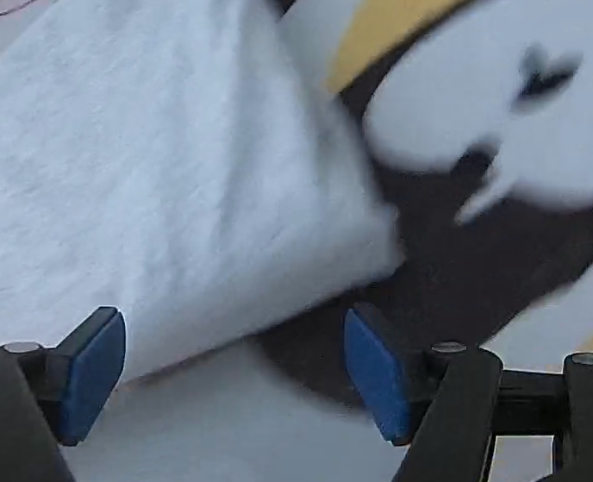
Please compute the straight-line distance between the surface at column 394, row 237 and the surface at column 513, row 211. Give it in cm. 4 centimeters.
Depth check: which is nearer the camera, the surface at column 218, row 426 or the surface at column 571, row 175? The surface at column 571, row 175.
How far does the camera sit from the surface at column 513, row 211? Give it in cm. 19 centimeters.
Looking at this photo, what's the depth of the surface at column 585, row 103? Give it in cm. 18 centimeters.
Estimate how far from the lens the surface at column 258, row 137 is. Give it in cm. 18 centimeters.
